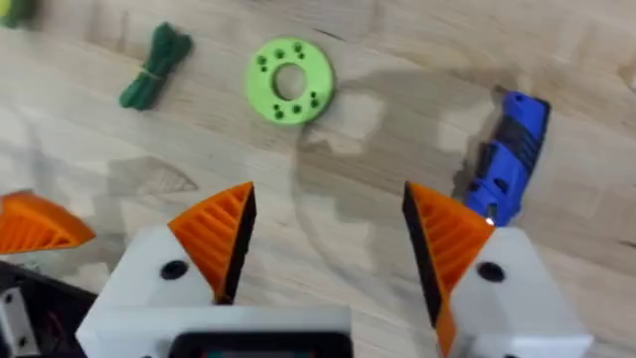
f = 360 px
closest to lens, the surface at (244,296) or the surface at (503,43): the surface at (503,43)
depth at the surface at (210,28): 39 centimeters
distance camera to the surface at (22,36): 40 centimeters
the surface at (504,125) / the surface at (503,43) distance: 9 centimeters
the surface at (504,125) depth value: 35 centimeters
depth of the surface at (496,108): 37 centimeters
